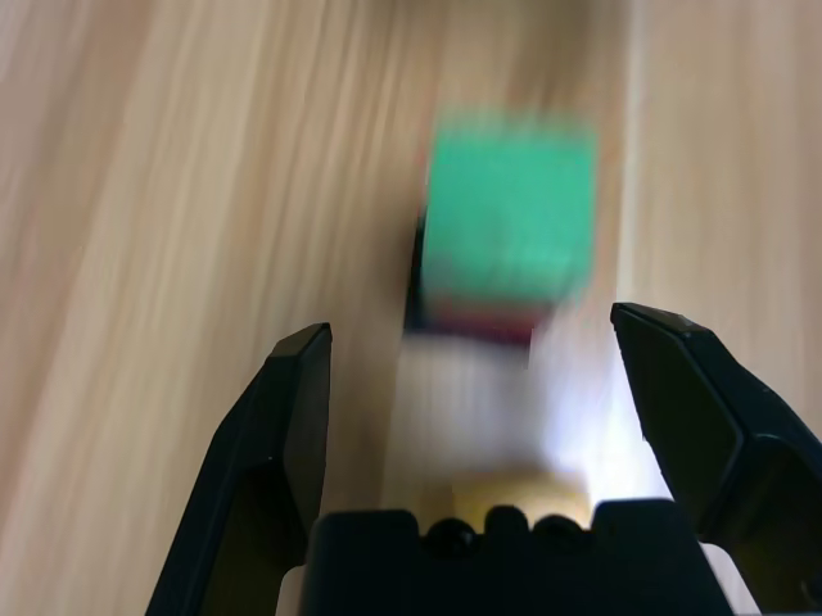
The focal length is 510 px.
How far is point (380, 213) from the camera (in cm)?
21.0
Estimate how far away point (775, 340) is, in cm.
19.1
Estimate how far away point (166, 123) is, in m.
0.22
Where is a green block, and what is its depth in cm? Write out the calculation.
Location: (509, 217)
Opposite edges: (428, 207), (594, 215)
Size in pixels = √((594 − 428)² + (215 − 207)²) = 166 px
Actual size ≈ 4.0 cm
Depth = focal length × actual size / size in pixels = 510 × 4.0 / 166 = 12.3 cm
